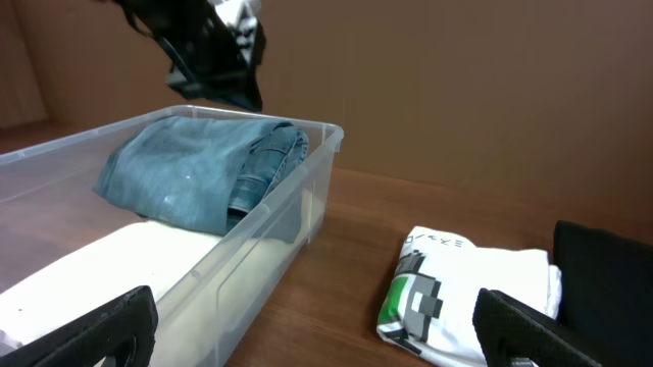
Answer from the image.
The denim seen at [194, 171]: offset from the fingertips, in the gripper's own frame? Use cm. 15 centimeters left, then 7 centimeters down, then 27 centimeters forward
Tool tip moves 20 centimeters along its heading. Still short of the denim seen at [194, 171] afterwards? yes
